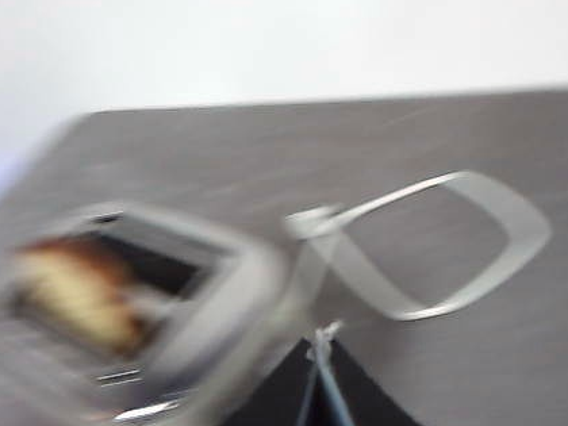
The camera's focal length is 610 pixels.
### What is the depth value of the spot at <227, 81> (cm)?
About 96.0 centimeters from the camera.

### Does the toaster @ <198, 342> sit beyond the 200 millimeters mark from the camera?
Yes

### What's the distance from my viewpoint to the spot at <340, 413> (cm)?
9.6 centimeters, roughly.

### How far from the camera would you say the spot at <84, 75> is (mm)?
Roughly 1077 millimeters.

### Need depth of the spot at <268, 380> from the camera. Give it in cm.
Its depth is about 10.5 centimeters.

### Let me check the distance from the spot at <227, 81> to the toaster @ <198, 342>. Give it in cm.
63.6 centimeters

